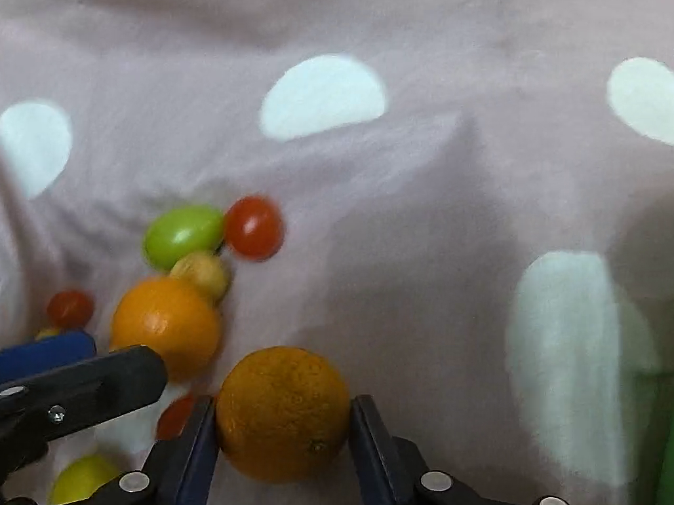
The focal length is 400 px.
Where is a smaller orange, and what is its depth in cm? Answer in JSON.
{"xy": [164, 315], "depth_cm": 14.9}
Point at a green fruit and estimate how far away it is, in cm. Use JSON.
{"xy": [187, 229], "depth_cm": 19.0}
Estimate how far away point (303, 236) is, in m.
0.182
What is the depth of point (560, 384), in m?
0.081
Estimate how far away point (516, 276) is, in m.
0.101
